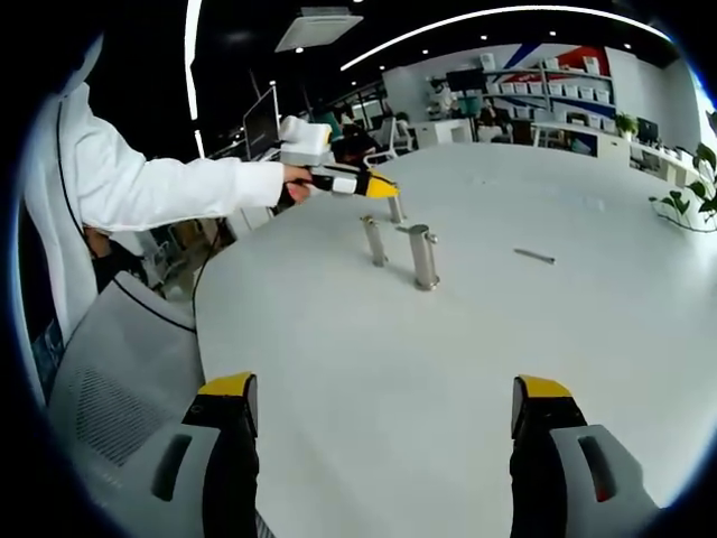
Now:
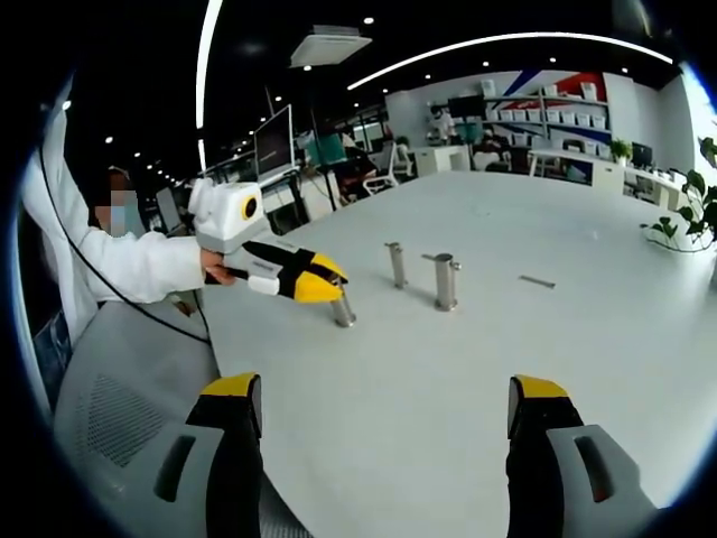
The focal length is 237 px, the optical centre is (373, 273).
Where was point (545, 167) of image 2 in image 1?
[548, 140]
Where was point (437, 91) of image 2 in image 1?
[436, 65]
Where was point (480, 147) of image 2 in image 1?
[482, 120]
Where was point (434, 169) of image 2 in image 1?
[434, 143]
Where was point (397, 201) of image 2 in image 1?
[391, 173]
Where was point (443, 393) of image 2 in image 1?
[414, 386]
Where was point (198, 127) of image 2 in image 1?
[193, 118]
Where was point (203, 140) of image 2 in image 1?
[199, 131]
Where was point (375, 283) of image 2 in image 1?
[353, 260]
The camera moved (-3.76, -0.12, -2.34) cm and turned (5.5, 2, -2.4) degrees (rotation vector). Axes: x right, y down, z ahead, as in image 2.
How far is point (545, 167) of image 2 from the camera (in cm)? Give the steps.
In image 1: (548, 140)
Lens distortion: too large to triangulate
Estimated depth ≈ 332.0 cm
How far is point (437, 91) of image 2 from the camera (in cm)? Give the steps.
In image 1: (436, 65)
Lens distortion: too large to triangulate
Estimated depth ≈ 426.7 cm
